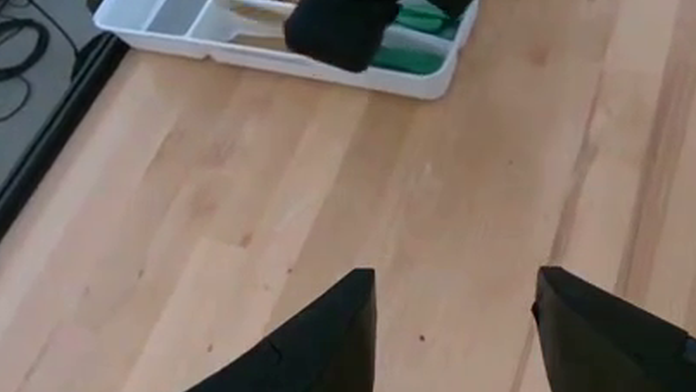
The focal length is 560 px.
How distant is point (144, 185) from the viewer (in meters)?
0.537

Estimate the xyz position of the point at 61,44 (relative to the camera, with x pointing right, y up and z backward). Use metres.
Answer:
(-1.039, 0.555, -2.134)

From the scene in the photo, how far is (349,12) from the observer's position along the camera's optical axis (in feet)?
1.229

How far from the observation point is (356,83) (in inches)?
19.84

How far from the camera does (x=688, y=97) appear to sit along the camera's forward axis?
16.26 inches

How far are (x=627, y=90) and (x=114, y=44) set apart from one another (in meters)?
0.518

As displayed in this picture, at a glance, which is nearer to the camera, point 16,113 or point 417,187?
point 417,187

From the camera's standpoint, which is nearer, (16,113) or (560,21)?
(560,21)

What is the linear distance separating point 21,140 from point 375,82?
1833 millimetres

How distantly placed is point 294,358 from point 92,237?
1.675 feet

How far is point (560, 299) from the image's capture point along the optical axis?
0.086 metres

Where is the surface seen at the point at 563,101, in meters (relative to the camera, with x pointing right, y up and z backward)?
(0.178, 0.078, -0.445)

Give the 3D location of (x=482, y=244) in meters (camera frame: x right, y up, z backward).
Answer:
(0.101, -0.036, -0.410)

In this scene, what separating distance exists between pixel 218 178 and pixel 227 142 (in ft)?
0.126

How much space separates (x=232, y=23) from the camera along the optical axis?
569 mm

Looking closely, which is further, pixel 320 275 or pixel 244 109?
pixel 244 109

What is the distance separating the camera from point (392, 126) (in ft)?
1.589

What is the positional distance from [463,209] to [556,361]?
343mm

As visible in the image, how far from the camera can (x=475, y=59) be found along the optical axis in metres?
0.490

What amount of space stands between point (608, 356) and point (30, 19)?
8.533 feet

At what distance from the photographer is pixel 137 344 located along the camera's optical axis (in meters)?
0.461

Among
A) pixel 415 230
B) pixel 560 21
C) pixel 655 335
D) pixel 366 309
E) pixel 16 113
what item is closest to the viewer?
pixel 655 335

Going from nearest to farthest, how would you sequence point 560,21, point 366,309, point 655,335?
point 655,335
point 366,309
point 560,21
